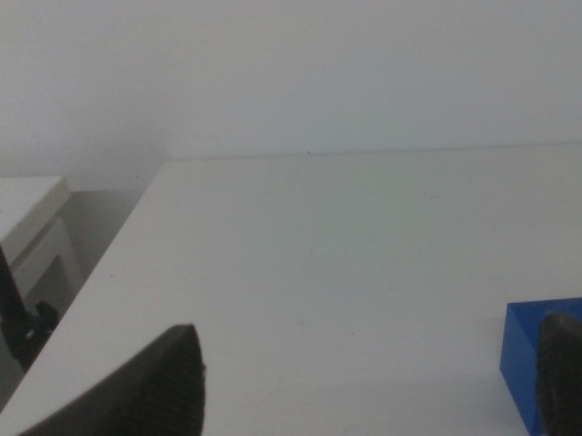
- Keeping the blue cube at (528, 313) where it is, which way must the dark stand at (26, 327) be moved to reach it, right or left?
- right
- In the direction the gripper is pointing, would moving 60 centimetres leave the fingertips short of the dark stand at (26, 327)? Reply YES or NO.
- NO
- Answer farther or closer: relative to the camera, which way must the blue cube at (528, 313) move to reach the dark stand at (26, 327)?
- farther
